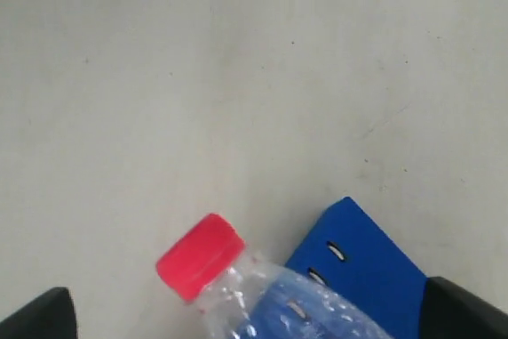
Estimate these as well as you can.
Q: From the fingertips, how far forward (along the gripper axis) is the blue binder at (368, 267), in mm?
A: 103
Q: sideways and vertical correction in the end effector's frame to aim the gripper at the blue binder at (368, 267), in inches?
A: 2.5 to the right; 1.8 down
